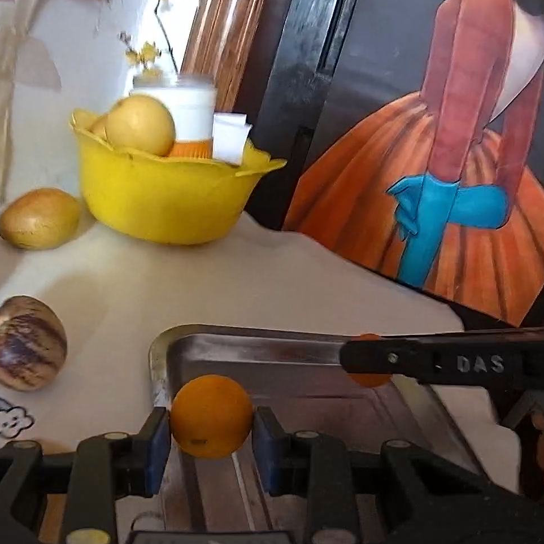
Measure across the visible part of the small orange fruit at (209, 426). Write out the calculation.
Real size ≈ 3.4 cm
Edge pixels: (207, 458), (215, 374)
Size in pixels = √((215 - 207)² + (458 - 374)²) = 84 px
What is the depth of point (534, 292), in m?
0.717
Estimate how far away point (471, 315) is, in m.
0.775
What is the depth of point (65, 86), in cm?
35.8
